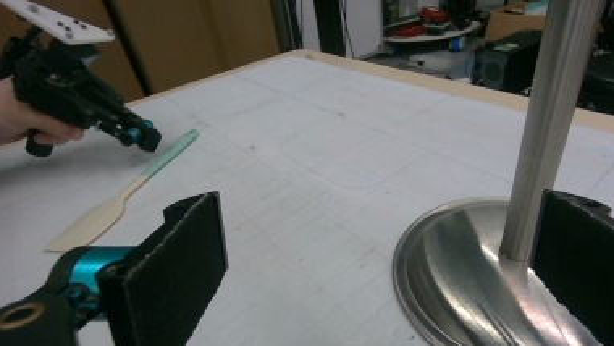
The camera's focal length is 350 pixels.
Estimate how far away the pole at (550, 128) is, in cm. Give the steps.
Real span ≈ 1.8 cm
Opposite edges: (526, 122), (566, 133)
Span in pixels = √((566 - 526)² + (133 - 122)²) = 41 px
Distance from the camera = focal length · real span / span in pixels = 350 · 1.8 / 41 = 15.4 cm
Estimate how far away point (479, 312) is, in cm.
19.1
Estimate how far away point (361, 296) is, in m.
0.21
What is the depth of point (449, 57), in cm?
248.5
